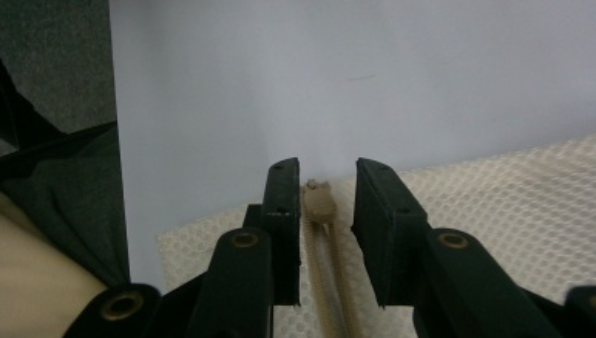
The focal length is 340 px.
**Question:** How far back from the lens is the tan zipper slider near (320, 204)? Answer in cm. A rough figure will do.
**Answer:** Maybe 11 centimeters.

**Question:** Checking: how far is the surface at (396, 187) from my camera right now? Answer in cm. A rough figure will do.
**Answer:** About 8 centimeters.

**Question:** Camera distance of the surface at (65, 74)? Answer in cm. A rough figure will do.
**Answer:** 85 centimeters.

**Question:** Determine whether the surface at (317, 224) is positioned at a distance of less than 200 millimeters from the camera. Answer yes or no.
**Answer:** Yes

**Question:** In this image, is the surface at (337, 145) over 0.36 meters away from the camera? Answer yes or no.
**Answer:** No

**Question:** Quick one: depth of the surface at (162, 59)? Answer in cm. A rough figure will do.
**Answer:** The camera is 17 centimeters from the surface at (162, 59).

